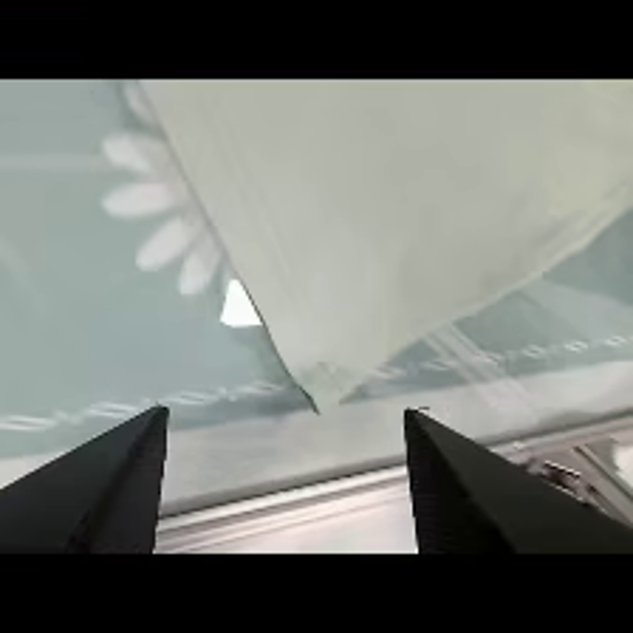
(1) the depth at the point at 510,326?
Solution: The point at 510,326 sits 380 millimeters from the camera.
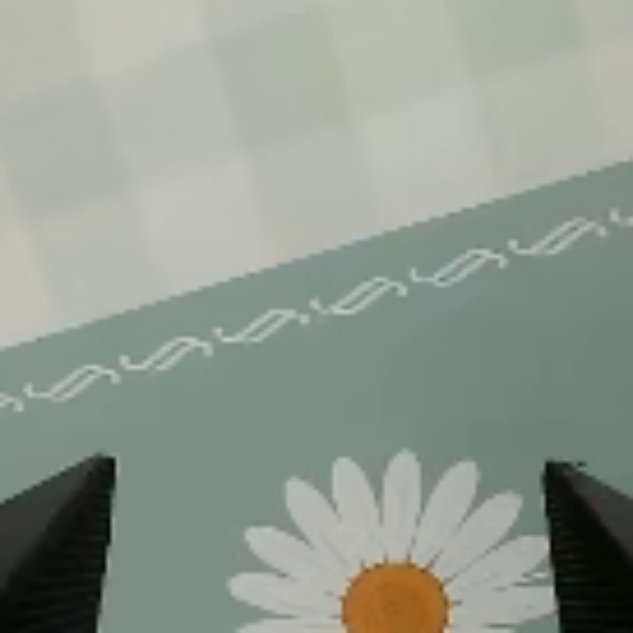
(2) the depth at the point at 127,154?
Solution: The point at 127,154 sits 375 millimeters from the camera.
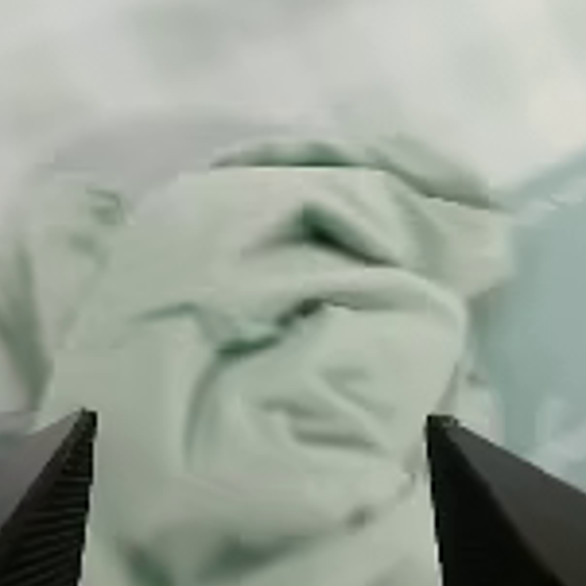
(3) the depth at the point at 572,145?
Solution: The point at 572,145 sits 538 millimeters from the camera.
